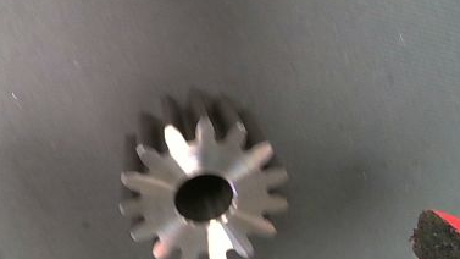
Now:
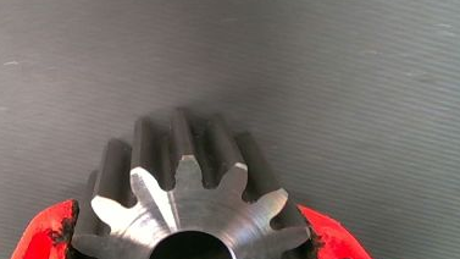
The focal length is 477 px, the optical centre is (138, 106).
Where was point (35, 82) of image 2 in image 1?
[94, 78]
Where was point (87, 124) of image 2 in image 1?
[132, 109]
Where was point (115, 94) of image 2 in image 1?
[154, 87]
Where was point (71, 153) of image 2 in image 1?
[119, 131]
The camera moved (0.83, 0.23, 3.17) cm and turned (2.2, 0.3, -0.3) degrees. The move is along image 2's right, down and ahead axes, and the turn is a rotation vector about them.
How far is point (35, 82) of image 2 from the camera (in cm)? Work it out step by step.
Same point in image 1: (94, 78)
Lens distortion: small
Without the rotation = (94, 78) rotated by (-2.2, -0.3, 0.3) degrees = (92, 96)
Parallax in x = 92 - 35 = 57 px
Pixels from centre = 92 - 138 = -46 px
Depth = (focal length * move right - pixels from centre * move ahead) / parallax = (477 * 0.83 - (-46) * 3.17) / 57 = (395.91 - (-145.82)) / 57 = 541.73 / 57 = 9.5 cm
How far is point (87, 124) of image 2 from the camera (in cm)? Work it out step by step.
Same point in image 1: (132, 109)
Lens distortion: small
Without the rotation = (132, 109) rotated by (-2.2, -0.3, 0.3) degrees = (129, 127)
Parallax in x = 129 - 87 = 42 px
Pixels from centre = 129 - 138 = -9 px
Depth = (focal length * move right - pixels from centre * move ahead) / parallax = (477 * 0.83 - (-9) * 3.17) / 42 = (395.91 - (-28.53)) / 42 = 424.44 / 42 = 10.1 cm
